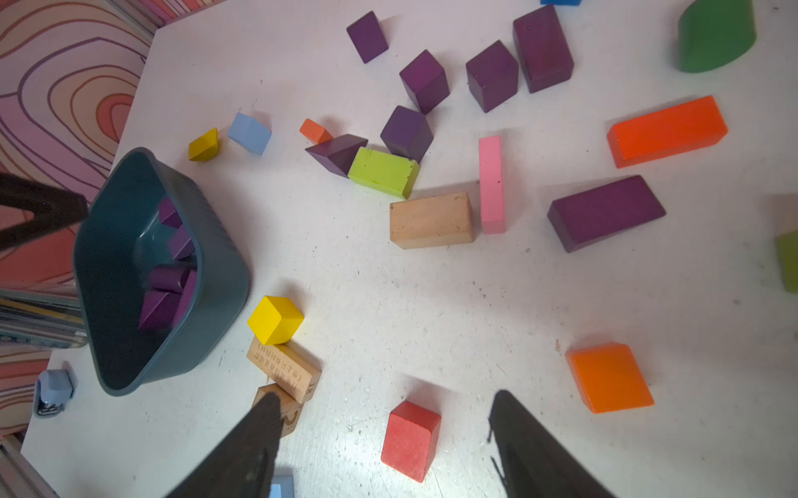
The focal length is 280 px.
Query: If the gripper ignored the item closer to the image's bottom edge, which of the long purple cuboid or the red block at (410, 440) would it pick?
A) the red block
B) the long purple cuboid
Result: B
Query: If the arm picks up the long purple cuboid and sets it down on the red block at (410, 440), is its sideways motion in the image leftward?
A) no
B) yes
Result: B
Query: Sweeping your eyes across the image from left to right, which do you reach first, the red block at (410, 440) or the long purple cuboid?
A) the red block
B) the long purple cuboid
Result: A
